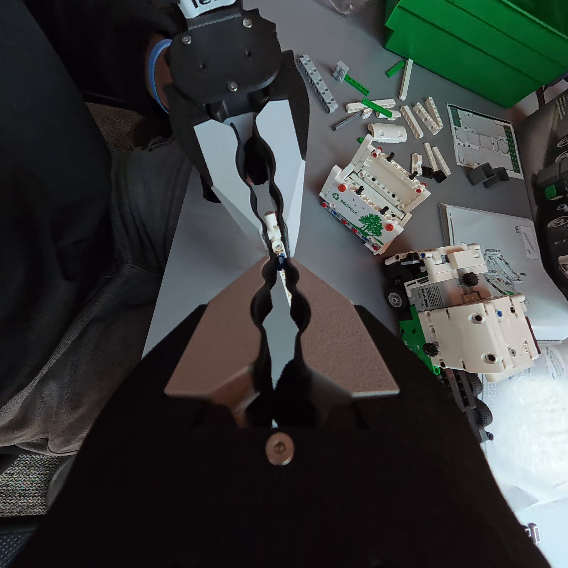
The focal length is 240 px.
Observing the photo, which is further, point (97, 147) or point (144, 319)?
point (144, 319)

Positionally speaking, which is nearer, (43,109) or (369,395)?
(369,395)

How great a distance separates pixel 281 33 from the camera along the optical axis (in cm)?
33.4

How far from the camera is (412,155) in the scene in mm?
350

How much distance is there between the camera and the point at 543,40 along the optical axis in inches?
13.20

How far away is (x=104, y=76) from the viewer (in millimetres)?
263

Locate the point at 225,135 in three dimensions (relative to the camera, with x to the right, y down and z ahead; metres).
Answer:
(-0.038, -0.097, 0.155)

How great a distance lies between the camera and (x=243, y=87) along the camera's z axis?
15.2 centimetres

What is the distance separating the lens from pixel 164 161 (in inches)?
14.78

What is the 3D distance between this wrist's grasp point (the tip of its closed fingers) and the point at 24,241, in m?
0.24

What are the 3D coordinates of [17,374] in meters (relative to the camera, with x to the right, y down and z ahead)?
(-0.264, 0.089, 0.235)

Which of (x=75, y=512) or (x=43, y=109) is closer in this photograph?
(x=75, y=512)

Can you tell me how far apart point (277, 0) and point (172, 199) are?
1.069ft

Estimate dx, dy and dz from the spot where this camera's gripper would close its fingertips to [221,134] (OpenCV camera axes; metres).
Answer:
(-0.040, -0.082, 0.003)

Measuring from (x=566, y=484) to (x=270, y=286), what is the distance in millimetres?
468

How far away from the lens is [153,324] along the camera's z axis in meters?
0.22

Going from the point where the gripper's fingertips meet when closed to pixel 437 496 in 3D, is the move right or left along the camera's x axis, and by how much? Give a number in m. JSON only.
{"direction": "right", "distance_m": 0.029}

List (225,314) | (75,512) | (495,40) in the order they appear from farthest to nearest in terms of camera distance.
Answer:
(495,40), (225,314), (75,512)

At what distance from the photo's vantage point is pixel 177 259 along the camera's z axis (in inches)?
9.30

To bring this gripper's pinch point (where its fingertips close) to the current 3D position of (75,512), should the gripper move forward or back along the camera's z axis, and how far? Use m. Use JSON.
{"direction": "back", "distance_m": 0.108}

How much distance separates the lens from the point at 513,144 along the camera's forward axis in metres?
0.42

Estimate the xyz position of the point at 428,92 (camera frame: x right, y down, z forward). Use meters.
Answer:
(0.237, -0.314, 0.391)

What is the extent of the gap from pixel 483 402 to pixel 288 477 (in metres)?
0.32

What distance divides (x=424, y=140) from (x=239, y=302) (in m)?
0.42

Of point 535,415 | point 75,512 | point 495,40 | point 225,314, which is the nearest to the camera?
point 75,512

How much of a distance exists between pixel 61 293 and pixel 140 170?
0.22 meters

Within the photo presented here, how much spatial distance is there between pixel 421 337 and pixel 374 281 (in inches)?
3.17
